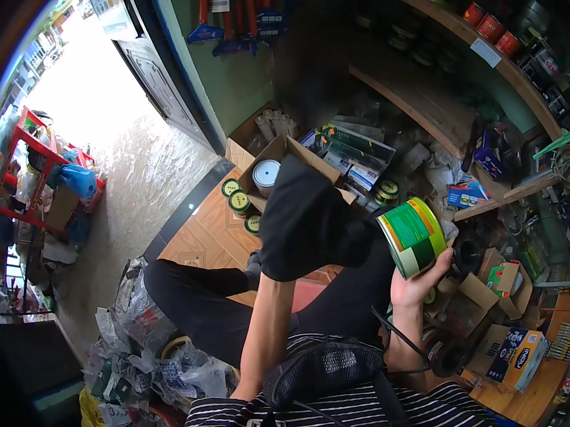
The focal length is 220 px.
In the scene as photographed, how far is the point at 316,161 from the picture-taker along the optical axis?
2.564ft

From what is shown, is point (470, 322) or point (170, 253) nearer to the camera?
point (470, 322)

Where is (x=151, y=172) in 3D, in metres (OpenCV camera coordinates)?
(-0.876, -0.266, 1.214)

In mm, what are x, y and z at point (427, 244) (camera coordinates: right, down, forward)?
(175, 38, 229)

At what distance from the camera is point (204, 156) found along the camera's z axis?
121.2 cm

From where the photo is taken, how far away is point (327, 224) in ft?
0.986

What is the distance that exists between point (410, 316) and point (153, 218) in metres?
1.320

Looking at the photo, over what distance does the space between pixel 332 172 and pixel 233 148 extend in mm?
457

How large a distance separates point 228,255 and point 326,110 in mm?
791

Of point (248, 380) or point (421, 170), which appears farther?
point (421, 170)

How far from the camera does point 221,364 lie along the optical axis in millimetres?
778

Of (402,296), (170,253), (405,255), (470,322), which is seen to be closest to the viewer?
(405,255)

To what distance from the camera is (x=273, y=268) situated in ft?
1.061

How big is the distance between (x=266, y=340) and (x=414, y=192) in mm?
838

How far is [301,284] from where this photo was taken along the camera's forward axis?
0.652m

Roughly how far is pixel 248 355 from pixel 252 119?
3.147 feet

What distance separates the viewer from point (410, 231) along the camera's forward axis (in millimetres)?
238

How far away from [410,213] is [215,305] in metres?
0.503

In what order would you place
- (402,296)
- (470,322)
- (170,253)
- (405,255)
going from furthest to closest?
(170,253), (470,322), (402,296), (405,255)

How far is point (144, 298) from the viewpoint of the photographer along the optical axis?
76.9cm

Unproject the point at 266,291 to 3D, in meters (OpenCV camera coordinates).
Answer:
(-0.032, 0.126, 0.341)

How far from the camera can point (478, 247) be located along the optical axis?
2.656 ft
